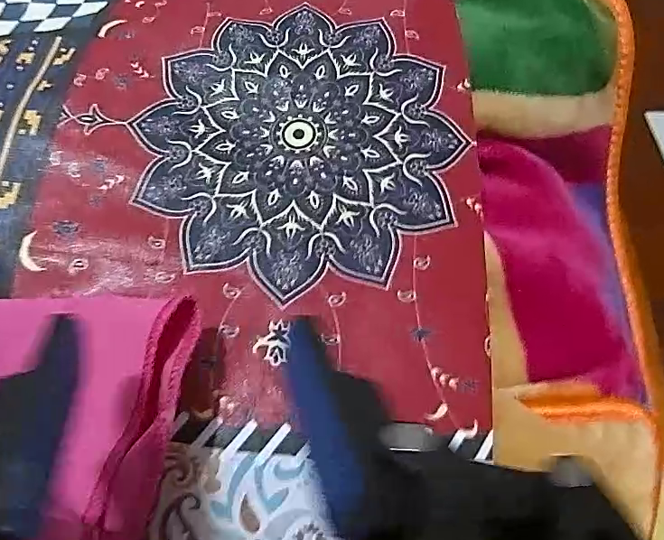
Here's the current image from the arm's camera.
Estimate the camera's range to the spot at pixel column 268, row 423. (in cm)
15.4 centimetres
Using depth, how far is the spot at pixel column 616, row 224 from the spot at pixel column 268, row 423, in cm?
22.6 centimetres
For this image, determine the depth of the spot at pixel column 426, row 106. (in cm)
20.1 centimetres
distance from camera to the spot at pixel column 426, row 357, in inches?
6.4 inches
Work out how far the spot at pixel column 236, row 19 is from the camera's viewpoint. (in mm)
214 millimetres
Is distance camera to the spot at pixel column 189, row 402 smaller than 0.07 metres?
no
